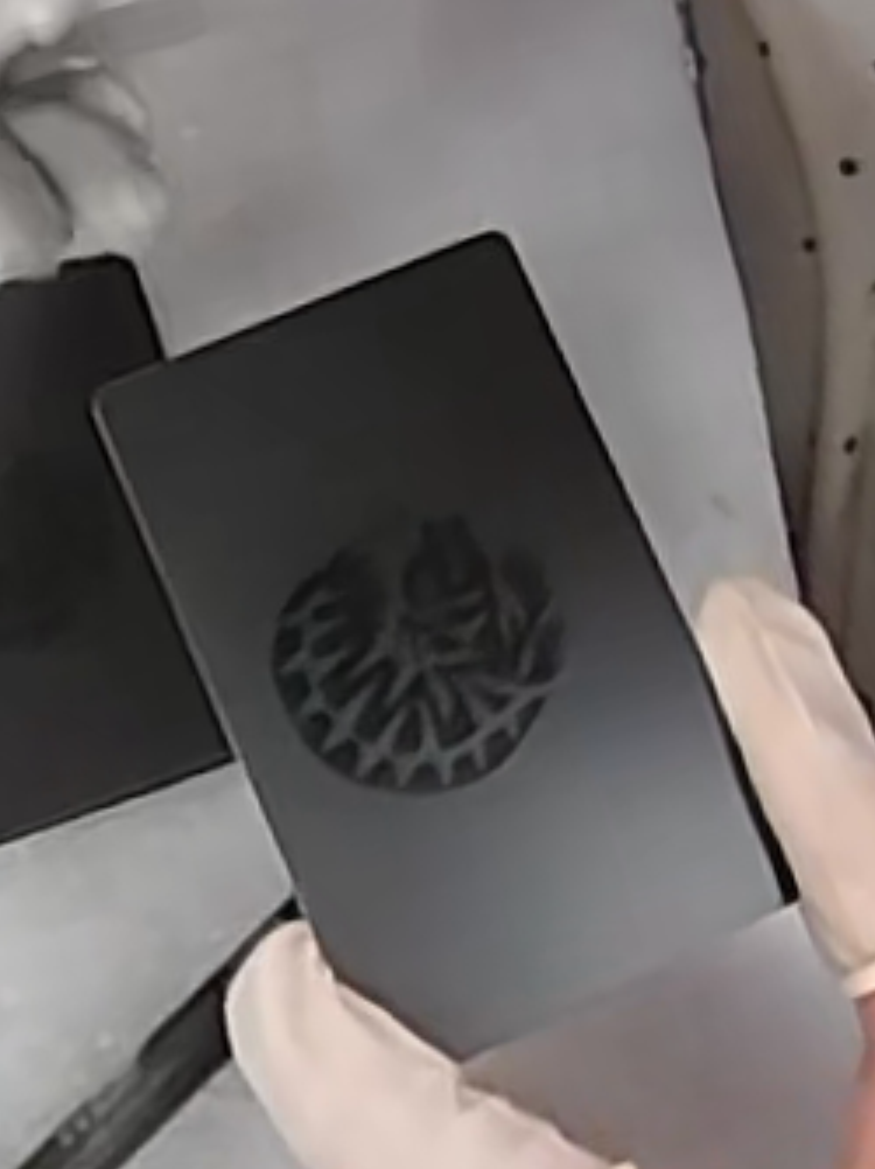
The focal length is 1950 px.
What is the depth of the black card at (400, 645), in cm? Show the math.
Endpoints: (285, 313), (586, 1003)
Real size ~ 8.7 cm
Size in the image = sqrt((586 - 285)**2 + (1003 - 313)**2) = 753 px
Depth = focal length * real size / size in the image = 1950 * 8.7 / 753 = 22.5 cm
